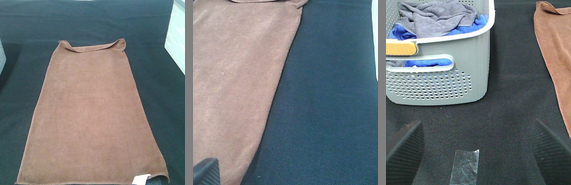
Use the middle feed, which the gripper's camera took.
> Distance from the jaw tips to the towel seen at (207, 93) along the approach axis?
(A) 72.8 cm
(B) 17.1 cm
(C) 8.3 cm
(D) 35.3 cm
(D) 35.3 cm
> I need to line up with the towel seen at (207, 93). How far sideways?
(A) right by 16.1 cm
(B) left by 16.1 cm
(B) left by 16.1 cm
